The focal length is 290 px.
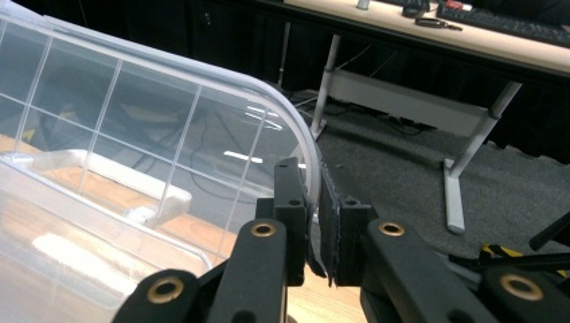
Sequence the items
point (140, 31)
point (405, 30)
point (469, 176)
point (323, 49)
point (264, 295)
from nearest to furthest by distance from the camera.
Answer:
point (264, 295), point (405, 30), point (140, 31), point (469, 176), point (323, 49)

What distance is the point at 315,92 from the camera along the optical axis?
6.507 ft

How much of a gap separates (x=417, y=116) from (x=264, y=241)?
152.4cm

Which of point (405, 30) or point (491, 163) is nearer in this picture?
point (405, 30)

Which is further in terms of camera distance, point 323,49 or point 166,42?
point 323,49

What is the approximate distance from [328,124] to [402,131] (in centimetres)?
47.1

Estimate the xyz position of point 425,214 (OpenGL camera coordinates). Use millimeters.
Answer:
(640, -241, -1321)

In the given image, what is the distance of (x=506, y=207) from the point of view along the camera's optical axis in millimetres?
1416

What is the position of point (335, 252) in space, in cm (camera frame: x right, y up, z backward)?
(1.4, -2.5, -8.2)

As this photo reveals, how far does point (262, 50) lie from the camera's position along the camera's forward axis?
1.888 metres

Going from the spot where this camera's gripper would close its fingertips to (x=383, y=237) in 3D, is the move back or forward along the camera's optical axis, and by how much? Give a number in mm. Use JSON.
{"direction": "back", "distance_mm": 44}

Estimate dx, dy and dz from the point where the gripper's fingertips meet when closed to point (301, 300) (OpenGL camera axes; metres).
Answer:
(0.009, -0.135, -0.184)

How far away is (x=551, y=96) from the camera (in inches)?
59.84

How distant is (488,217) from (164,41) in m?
1.678

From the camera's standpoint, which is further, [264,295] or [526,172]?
[526,172]

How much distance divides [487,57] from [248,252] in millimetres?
885

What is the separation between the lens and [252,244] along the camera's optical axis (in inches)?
2.60

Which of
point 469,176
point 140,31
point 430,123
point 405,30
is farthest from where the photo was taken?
point 469,176

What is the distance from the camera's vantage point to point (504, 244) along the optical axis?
4.097 ft

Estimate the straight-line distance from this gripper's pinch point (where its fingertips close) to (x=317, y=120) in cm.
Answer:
150.4

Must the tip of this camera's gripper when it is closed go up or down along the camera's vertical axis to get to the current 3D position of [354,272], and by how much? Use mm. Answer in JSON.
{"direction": "down", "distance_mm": 25}

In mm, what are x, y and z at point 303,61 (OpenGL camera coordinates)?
(119, 636, -1853)

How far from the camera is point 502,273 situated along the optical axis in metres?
0.058

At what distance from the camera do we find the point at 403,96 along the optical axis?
1.386 meters

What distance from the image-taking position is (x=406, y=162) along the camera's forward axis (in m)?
1.593

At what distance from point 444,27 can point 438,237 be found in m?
0.829

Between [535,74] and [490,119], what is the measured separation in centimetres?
60.3
